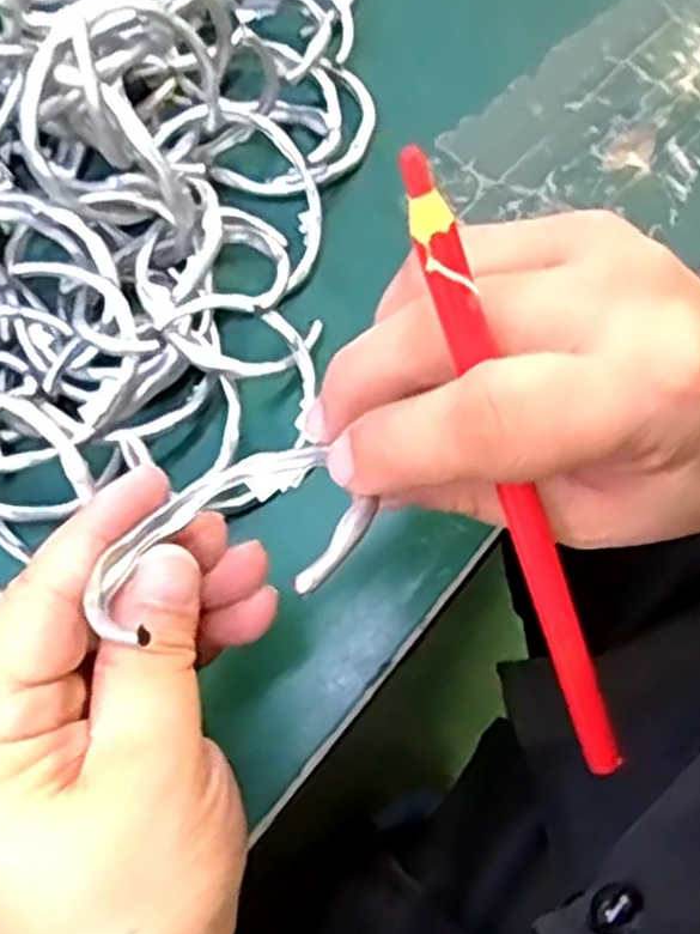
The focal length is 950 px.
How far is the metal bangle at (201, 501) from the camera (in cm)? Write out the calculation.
Opposite edges: (83, 594), (375, 506)
Actual size across the view ≈ 6.7 cm
Size in pixels = √((375 − 83)² + (594 − 506)²) = 305 px
Depth = focal length × actual size ÷ size in pixels = 950 × 6.7 ÷ 305 = 20.9 cm
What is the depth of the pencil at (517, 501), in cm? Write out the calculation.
Opposite edges: (406, 148), (612, 772)
Actual size across the view ≈ 14.6 cm
Size in pixels = √((612 − 406)² + (772 − 148)²) = 657 px
Depth = focal length × actual size ÷ size in pixels = 950 × 14.6 ÷ 657 = 21.1 cm
